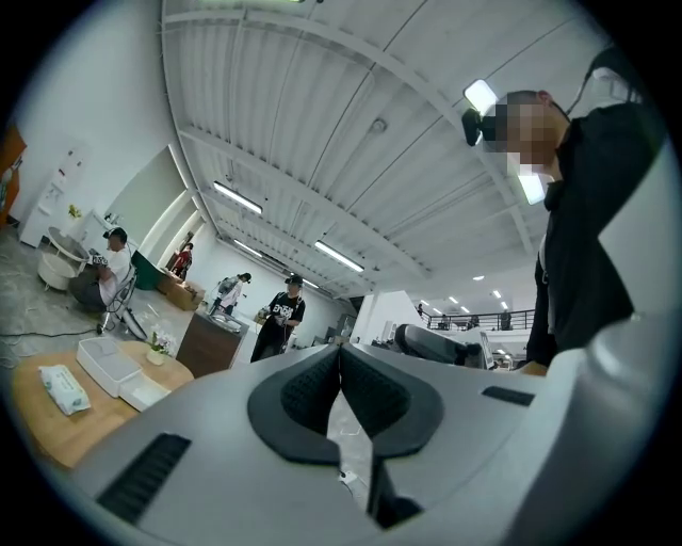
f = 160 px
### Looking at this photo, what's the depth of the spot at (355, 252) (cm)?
It's roughly 382.4 centimeters from the lens.

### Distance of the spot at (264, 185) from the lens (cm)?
About 278.5 centimeters from the camera.

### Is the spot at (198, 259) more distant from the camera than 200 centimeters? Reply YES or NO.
YES

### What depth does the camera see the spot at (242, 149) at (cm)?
Close to 210.7 centimeters.

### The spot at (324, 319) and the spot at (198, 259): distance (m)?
Somewhere around 5.179 meters.

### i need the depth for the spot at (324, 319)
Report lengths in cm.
Depth: 586.5 centimeters.

